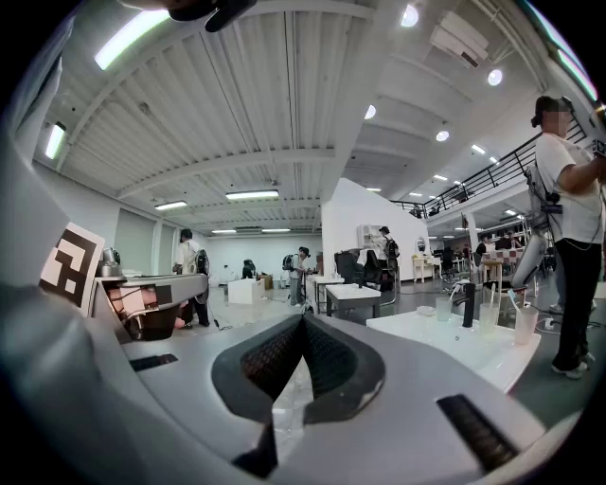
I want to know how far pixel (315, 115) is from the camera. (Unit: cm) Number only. 146.2
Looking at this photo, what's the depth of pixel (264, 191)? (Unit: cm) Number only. 274.1
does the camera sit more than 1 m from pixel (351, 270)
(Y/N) Y
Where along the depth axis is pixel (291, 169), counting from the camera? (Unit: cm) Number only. 255.5
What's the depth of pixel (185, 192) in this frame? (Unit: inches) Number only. 112.2
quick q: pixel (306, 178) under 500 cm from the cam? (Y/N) Y
